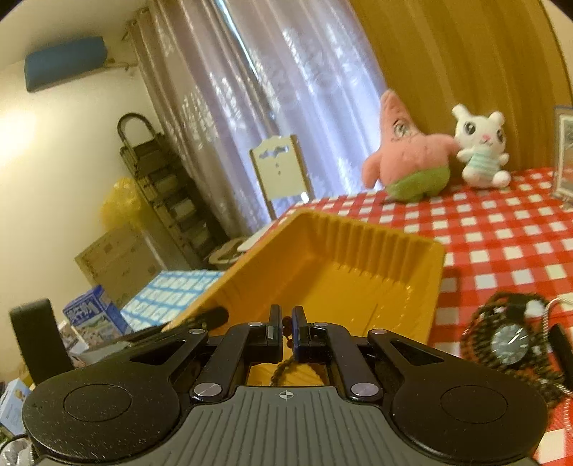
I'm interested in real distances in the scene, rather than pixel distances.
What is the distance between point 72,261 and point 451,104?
2161 millimetres

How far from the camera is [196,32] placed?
1.367 metres

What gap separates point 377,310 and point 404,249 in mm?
85

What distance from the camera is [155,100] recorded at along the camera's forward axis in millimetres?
1888

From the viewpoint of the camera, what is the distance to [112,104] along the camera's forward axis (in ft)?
5.615

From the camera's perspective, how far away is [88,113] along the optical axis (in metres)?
1.532

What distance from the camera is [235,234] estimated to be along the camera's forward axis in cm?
232.4

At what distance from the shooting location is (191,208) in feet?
7.388

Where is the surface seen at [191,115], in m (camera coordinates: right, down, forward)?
(-0.736, -1.020, 1.806)

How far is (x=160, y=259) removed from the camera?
1.917m

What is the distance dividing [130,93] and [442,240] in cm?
262.5

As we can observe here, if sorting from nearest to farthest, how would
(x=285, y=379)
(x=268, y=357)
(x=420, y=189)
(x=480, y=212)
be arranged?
1. (x=268, y=357)
2. (x=285, y=379)
3. (x=480, y=212)
4. (x=420, y=189)

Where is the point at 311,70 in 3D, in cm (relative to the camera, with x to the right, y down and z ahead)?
(14.6, -101.2, 129.0)

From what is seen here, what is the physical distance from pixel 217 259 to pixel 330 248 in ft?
5.815

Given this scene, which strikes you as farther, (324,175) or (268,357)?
(324,175)

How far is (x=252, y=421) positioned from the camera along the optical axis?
0.151 feet

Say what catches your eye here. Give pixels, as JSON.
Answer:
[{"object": "black wristwatch", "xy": [508, 340]}, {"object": "dark beaded bracelet", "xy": [285, 324]}]

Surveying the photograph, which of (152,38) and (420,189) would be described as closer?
(420,189)
